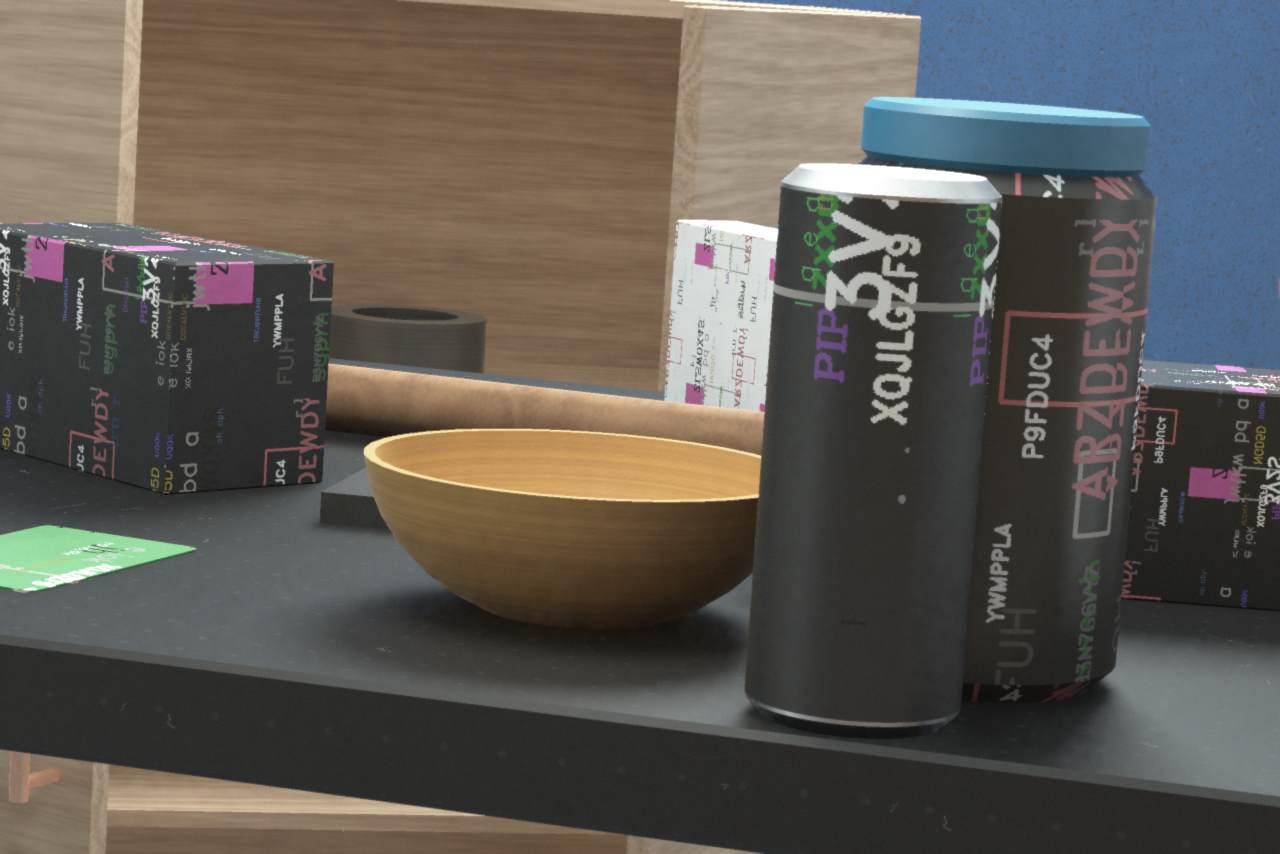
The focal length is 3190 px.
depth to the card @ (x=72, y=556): 91.7 centimetres.
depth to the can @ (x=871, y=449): 74.7 centimetres.
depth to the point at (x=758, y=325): 122.3 centimetres.
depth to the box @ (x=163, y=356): 103.0 centimetres.
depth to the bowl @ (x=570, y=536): 83.1 centimetres.
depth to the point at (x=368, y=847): 244.9 centimetres.
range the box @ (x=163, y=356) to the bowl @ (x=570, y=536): 24.6 centimetres.
